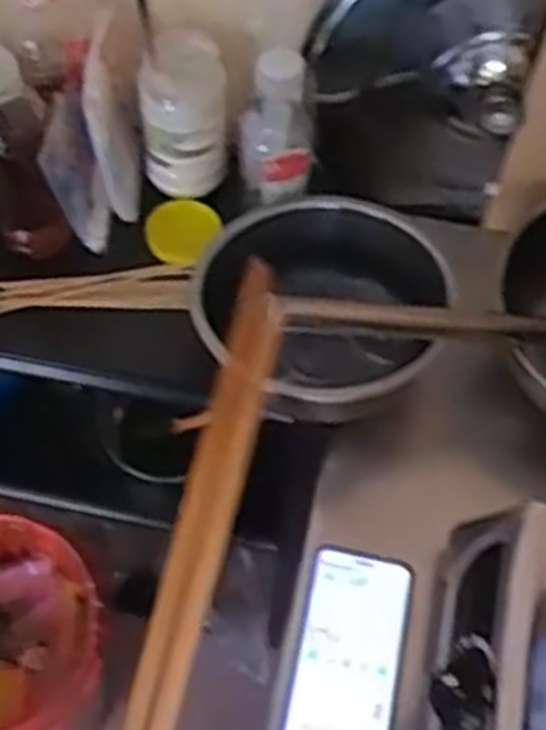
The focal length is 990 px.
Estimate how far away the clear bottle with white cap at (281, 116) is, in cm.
90.6
